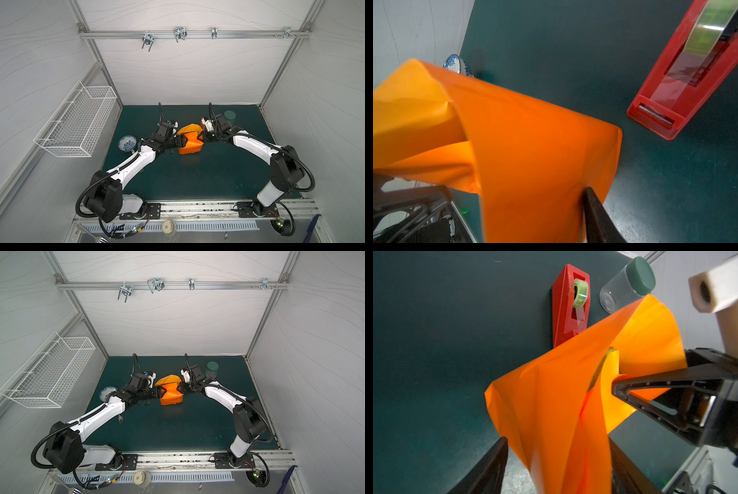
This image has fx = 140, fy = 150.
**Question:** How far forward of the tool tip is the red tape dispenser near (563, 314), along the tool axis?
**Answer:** Approximately 21.6 centimetres.

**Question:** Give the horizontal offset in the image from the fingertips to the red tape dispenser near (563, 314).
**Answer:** 2.1 centimetres right.

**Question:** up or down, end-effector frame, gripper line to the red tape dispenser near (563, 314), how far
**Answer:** 5.7 centimetres up.

